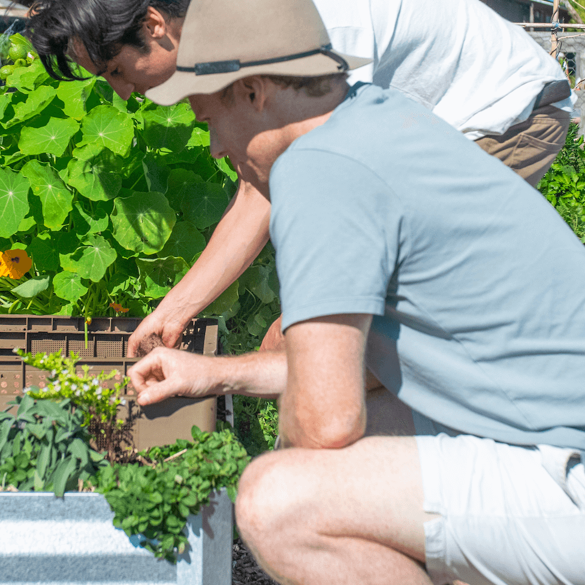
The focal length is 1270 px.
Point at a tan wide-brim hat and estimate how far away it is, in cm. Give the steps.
Position in the image: (251, 37)
Endpoints: (146, 92), (323, 23)
Size in the image = sqrt((323 - 146)^2 + (92 - 23)^2) = 190 px
Actual size: about 28.4 cm
Depth = focal length * actual size / size in the image = 1270 * 28.4 / 190 = 189.8 cm
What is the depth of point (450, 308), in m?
1.850
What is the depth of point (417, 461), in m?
1.874
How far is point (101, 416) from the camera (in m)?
2.146
